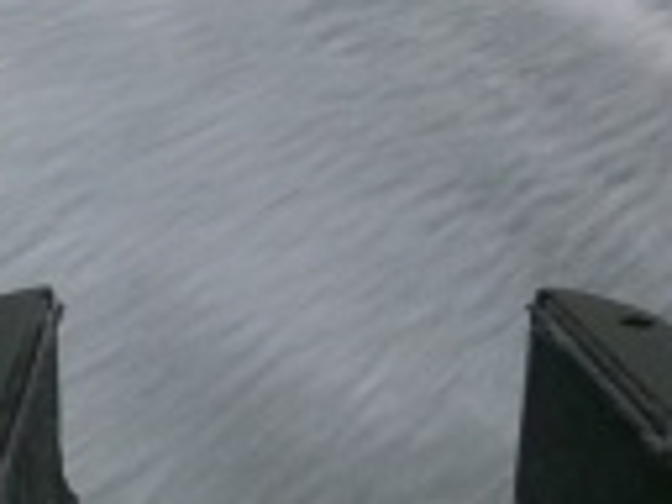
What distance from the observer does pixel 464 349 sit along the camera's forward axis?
0.14m

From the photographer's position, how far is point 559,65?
0.16 meters

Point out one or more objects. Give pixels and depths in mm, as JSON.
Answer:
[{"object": "towel", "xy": [133, 23], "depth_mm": 165}]

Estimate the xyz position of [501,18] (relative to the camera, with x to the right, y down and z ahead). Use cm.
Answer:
(2.2, -3.2, 16.5)

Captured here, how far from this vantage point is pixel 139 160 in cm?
15.3

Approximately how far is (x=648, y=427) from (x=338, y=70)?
8.9cm

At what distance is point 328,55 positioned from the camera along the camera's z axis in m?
0.16

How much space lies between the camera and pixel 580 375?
92 mm

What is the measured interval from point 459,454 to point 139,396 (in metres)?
0.04

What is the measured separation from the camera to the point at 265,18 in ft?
0.54

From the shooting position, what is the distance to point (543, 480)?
99 mm

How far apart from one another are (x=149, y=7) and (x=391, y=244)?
5.3cm

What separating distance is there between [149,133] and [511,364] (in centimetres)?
5.7

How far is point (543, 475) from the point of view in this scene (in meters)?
0.10

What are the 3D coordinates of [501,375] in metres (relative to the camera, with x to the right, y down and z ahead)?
(0.019, 0.015, 0.137)
